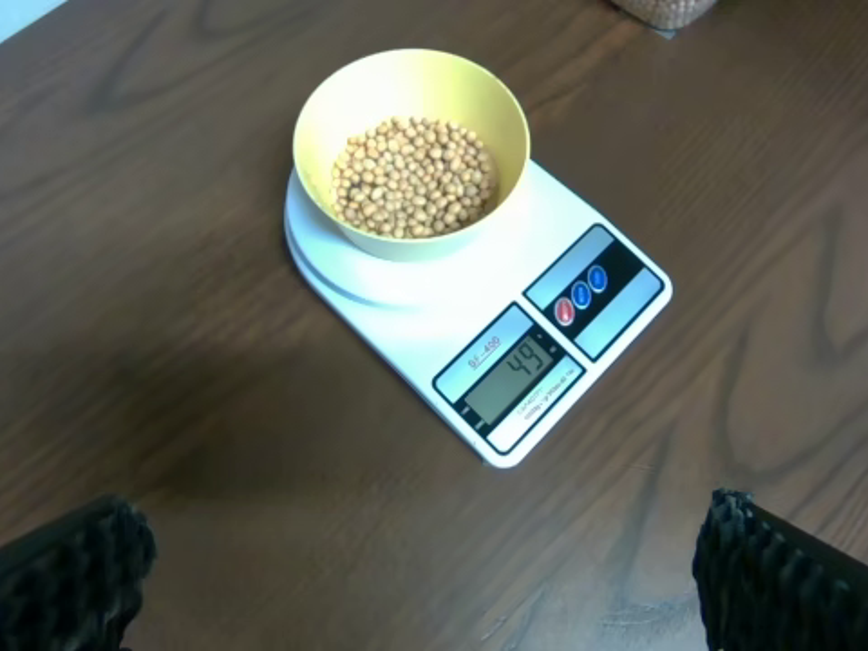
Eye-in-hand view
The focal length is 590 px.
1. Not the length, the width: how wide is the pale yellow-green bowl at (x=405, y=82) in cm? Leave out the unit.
11.6
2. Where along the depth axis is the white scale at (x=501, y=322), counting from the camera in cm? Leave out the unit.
32.3
